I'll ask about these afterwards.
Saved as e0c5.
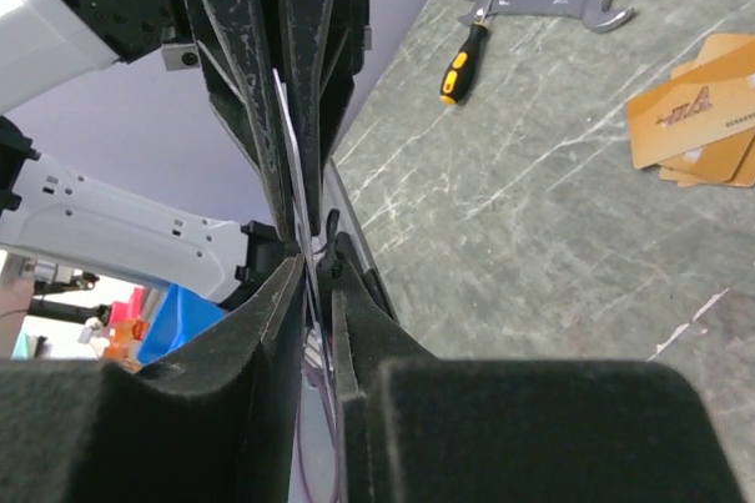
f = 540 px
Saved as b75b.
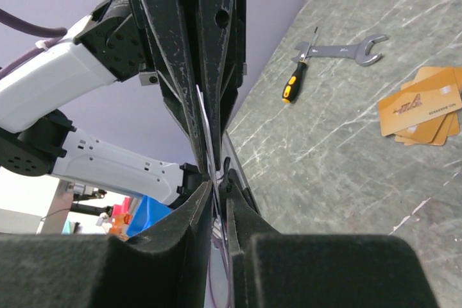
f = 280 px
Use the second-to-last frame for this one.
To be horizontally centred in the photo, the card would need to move left.
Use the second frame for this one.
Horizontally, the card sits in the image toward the right.
